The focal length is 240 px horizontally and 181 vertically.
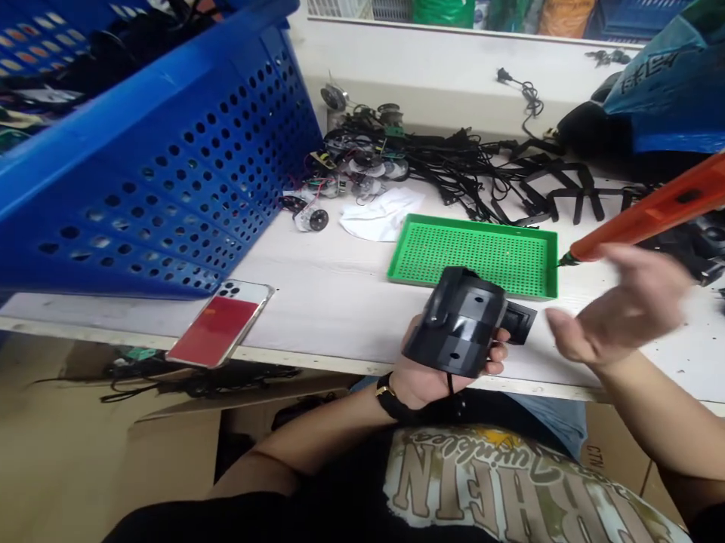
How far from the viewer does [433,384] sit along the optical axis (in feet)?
0.777

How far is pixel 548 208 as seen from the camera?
363mm

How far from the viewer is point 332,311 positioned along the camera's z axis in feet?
1.264

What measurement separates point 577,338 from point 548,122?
25.58 inches

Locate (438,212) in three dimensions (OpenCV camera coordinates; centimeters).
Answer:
(13.1, -13.9, 41.0)

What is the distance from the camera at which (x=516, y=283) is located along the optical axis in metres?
0.324

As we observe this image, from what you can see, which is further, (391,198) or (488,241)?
(391,198)

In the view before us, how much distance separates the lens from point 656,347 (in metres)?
0.246

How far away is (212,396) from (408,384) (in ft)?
2.906

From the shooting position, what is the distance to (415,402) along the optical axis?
247mm

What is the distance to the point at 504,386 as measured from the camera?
0.889ft

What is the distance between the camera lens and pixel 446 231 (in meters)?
0.386

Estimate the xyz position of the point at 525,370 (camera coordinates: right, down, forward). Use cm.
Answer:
(21.3, 17.6, 27.7)

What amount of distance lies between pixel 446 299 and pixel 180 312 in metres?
0.390

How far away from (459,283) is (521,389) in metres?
0.228

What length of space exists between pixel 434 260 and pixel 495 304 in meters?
0.184

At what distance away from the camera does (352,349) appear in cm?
34.7

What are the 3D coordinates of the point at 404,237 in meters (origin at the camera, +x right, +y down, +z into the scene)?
(0.069, -0.074, 0.393)

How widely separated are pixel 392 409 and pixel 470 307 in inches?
6.89
